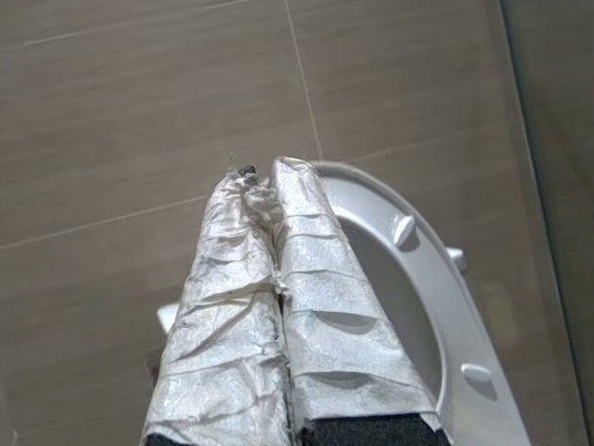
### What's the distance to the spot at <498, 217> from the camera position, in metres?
~1.192 m

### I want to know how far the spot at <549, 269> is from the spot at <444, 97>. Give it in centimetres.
~37.3 cm

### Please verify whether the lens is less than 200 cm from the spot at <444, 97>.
yes

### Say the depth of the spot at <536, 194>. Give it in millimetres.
~1184 mm

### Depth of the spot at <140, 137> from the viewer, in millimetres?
~976 mm

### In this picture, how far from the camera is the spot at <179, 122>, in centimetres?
~99.5 cm

